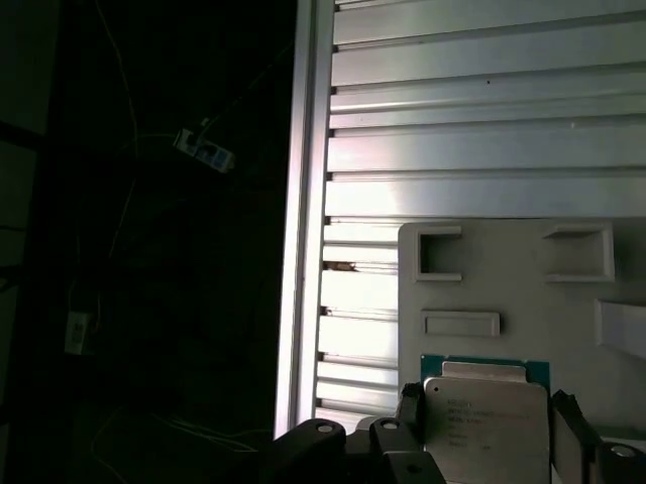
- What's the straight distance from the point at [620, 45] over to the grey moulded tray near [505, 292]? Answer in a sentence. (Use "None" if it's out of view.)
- That's roughly 8 inches.
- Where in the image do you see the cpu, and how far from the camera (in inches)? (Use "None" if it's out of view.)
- [485, 429], 6 inches
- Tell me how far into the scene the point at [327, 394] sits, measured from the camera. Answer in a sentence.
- I'd estimate 13 inches.
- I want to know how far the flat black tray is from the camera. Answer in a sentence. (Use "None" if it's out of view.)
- None
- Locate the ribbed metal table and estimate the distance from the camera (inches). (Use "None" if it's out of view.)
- [454, 132], 13 inches
